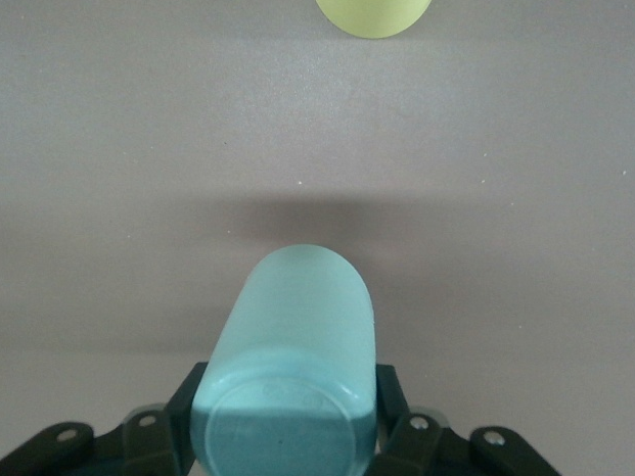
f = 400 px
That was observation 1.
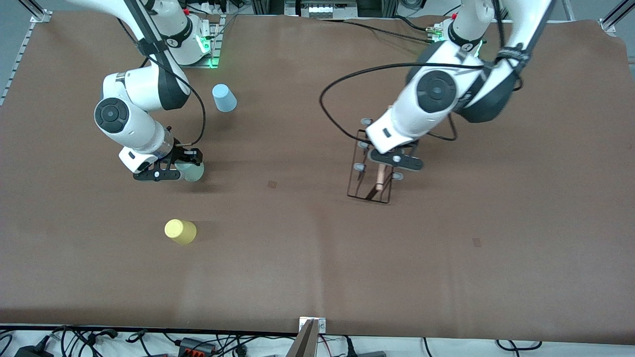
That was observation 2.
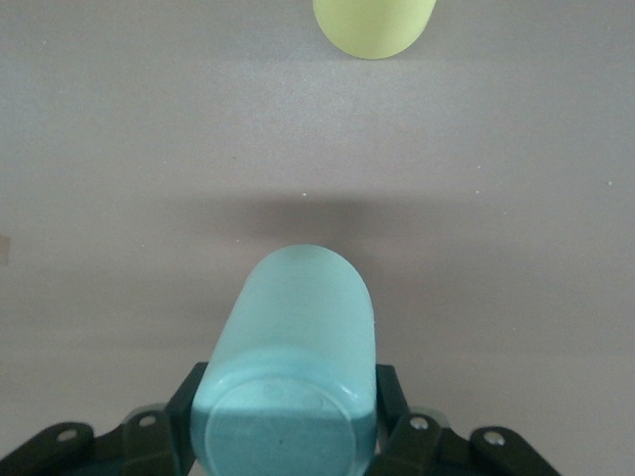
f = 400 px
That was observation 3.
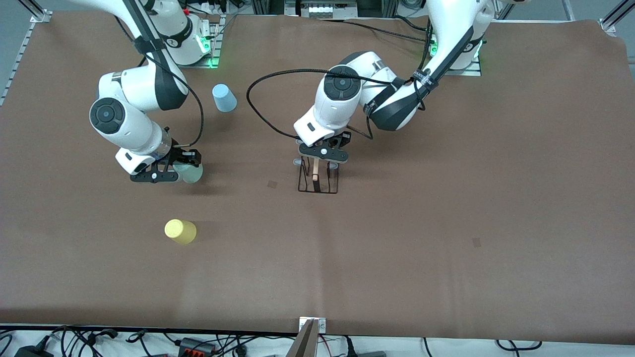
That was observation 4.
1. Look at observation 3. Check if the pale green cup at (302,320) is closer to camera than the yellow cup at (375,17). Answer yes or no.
yes
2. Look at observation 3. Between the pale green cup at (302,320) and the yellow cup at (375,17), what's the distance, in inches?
~6.3 inches
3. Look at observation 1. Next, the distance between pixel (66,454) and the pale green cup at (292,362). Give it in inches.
Approximately 2.3 inches.
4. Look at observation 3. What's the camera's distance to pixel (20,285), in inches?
I'd say 11.7 inches.
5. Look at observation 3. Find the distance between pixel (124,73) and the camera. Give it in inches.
Its depth is about 10.3 inches.
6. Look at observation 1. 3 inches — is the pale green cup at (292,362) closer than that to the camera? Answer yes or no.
no
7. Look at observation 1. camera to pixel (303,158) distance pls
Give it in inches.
That's 10.0 inches.
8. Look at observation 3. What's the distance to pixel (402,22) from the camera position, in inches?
Depth: 8.1 inches.
